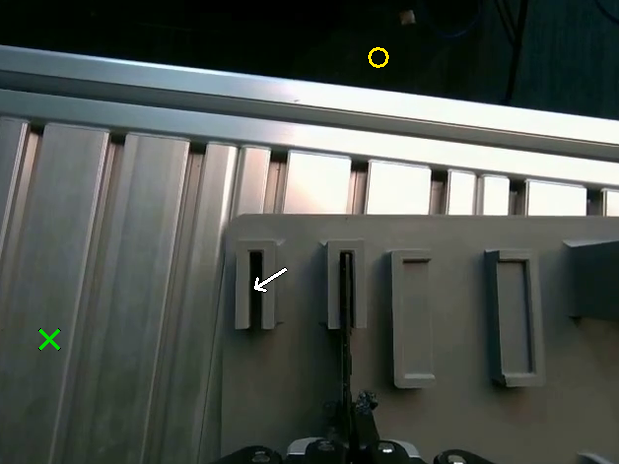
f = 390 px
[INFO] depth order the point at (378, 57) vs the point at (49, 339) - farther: The point at (378, 57)
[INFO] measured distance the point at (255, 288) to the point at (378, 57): 40.6 in
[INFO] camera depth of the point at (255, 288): 6.7 in
